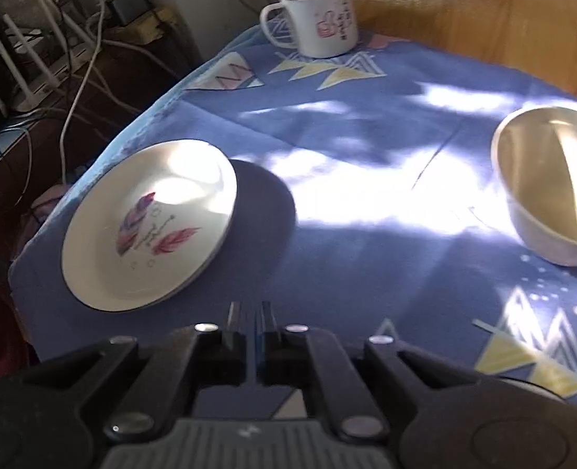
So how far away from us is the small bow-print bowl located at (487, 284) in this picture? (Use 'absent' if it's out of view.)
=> absent
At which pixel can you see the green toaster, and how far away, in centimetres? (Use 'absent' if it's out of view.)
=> absent
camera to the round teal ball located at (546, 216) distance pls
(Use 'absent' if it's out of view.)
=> absent
